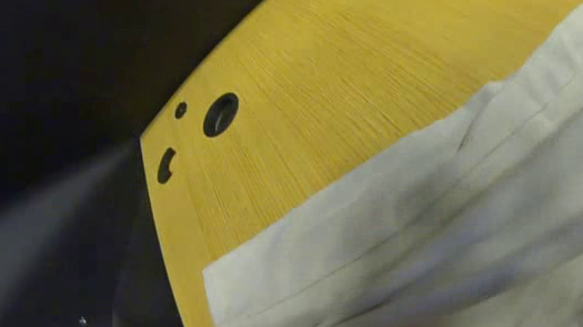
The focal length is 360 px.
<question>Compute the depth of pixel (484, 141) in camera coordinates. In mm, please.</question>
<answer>176 mm</answer>
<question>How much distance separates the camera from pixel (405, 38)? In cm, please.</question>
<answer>27.6 cm</answer>
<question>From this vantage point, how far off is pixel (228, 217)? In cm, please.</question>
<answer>30.8 cm</answer>
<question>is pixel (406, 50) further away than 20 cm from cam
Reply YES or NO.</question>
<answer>YES</answer>
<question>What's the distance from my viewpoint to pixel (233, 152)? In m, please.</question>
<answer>0.345 m</answer>
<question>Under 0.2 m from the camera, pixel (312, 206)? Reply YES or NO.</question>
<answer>NO</answer>
